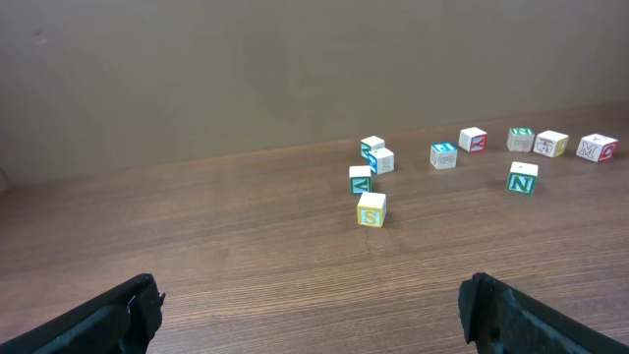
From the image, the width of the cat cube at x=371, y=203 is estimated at 3.4cm.
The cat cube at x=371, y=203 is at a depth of 38.3cm.
